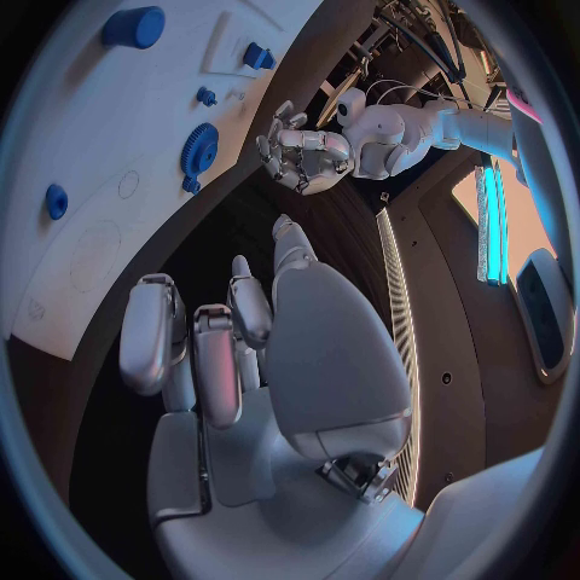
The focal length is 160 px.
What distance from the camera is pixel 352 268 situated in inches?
51.56

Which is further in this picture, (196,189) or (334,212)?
(334,212)

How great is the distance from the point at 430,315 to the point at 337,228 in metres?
1.17

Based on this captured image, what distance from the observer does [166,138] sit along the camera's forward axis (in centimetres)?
10.6

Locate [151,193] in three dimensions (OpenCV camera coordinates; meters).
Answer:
(-0.149, -0.086, 0.133)

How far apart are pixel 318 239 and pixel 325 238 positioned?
10.6cm

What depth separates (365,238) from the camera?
1.86m

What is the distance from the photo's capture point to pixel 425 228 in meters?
1.66

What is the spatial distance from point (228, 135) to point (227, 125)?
0.03 meters

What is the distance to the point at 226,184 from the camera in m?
0.36

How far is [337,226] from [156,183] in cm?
148.9

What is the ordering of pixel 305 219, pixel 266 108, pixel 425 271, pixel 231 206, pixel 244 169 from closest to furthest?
1. pixel 266 108
2. pixel 244 169
3. pixel 231 206
4. pixel 305 219
5. pixel 425 271

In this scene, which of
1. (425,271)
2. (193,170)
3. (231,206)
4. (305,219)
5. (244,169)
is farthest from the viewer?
(425,271)

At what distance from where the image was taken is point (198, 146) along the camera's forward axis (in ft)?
0.48

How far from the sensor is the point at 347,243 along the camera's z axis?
1428 millimetres

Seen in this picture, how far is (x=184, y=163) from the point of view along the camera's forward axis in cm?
15.0

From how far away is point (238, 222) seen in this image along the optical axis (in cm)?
72.9

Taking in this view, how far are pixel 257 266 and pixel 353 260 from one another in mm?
995

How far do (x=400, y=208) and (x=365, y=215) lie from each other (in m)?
0.76

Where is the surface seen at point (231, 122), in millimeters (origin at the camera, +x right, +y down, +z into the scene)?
(-82, -204, 190)

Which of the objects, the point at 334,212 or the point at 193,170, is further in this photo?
the point at 334,212

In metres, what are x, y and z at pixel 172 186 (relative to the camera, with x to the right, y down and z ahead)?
(-0.145, -0.106, 0.163)

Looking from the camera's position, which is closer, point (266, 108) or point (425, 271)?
point (266, 108)
